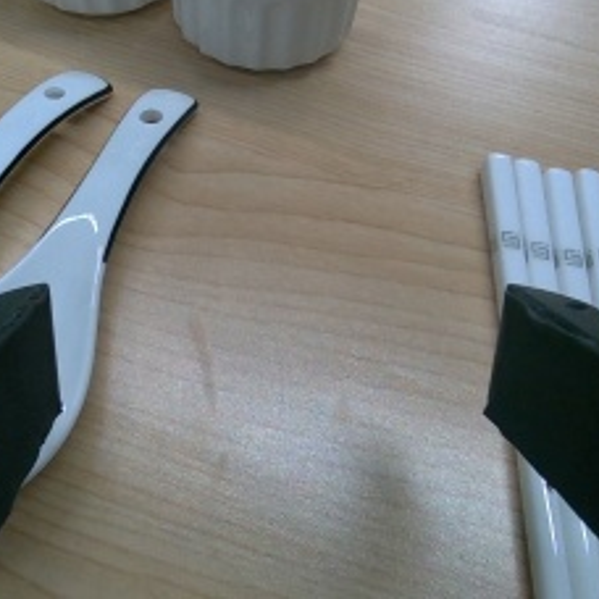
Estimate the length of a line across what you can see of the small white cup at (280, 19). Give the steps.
Actual size ≈ 5.6 cm
Edges: (177, 19), (353, 19)
Size in the image = 353 - 177 = 176 px
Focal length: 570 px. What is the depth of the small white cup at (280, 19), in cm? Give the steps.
Depth = focal length * actual size / size in the image = 570 * 5.6 / 176 = 18.1 cm
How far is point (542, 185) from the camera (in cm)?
15.9
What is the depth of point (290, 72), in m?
0.19
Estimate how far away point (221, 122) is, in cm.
17.8
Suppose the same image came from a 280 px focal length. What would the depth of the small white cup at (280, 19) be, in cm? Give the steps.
Depth = focal length * actual size / size in the image = 280 * 5.6 / 176 = 8.9 cm
